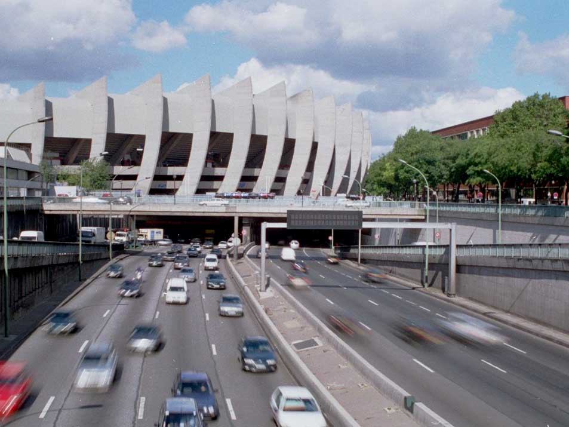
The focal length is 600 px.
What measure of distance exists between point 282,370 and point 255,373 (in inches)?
53.8

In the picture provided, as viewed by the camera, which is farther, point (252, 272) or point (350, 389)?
point (252, 272)

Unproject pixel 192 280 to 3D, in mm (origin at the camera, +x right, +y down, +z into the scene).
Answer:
(-7701, 5601, 50321)

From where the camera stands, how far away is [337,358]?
1016 inches

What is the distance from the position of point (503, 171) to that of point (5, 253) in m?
57.4

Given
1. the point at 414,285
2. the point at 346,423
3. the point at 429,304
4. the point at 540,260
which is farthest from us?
the point at 414,285

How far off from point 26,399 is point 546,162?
51139 mm

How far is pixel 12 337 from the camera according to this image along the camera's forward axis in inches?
1176

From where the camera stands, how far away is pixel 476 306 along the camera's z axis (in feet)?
138

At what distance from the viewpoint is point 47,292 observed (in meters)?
43.6

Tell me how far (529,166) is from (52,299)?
4988cm

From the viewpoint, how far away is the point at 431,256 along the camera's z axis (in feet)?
175

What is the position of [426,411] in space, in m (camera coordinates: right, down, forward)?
(4.03, 5.62, 17.11)

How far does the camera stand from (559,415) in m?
19.6

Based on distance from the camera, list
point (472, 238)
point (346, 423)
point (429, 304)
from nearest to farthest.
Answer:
point (346, 423)
point (429, 304)
point (472, 238)

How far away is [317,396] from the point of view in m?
20.7

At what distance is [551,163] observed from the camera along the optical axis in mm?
55409

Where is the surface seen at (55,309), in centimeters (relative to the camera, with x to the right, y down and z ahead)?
(-1436, 604, 3765)

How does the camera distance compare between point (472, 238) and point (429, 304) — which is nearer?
point (429, 304)

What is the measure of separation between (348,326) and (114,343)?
41.3ft

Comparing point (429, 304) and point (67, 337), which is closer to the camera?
point (67, 337)

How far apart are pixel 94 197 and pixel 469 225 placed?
4550 centimetres

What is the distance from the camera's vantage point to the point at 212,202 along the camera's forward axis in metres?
75.0
